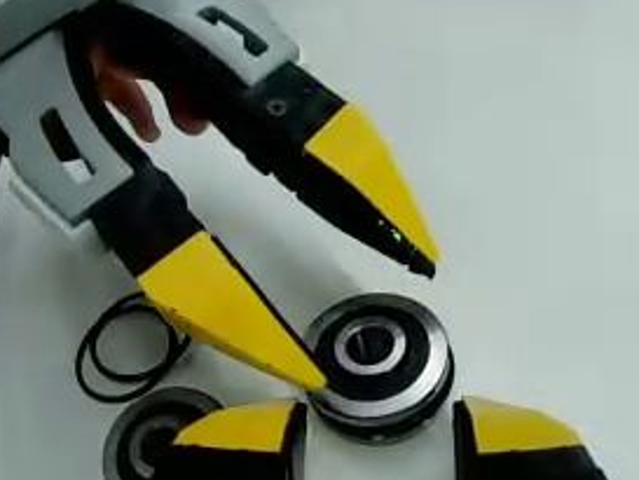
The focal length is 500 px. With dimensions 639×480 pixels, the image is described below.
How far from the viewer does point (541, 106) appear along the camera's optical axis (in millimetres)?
232

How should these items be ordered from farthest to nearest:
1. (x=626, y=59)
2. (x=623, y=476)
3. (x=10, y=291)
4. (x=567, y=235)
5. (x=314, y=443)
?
(x=626, y=59), (x=10, y=291), (x=567, y=235), (x=314, y=443), (x=623, y=476)

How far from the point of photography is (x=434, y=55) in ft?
0.985

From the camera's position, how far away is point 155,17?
0.132m

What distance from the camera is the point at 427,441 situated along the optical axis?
126mm

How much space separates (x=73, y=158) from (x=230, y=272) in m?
0.054

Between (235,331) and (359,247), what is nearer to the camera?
(235,331)

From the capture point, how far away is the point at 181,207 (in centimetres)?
11.7

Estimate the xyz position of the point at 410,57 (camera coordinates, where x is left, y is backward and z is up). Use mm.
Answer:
(-59, -305, 119)

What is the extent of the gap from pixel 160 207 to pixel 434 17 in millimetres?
316

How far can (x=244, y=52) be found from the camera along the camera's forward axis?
0.436 ft

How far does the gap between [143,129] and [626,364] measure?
0.207 meters

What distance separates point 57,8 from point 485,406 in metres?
0.149

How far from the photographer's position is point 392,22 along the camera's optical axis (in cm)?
36.0

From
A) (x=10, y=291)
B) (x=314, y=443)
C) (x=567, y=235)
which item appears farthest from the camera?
(x=10, y=291)

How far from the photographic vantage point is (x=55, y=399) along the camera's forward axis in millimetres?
159

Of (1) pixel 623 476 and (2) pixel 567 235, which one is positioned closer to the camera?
(1) pixel 623 476

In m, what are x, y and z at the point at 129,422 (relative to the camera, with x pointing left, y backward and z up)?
(0.053, -0.126, -0.052)

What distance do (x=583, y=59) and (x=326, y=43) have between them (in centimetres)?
18.7

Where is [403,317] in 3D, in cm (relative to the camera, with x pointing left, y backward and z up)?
(-2.3, -13.5, -2.2)

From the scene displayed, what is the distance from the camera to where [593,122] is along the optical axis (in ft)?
0.695

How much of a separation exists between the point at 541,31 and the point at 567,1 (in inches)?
3.20
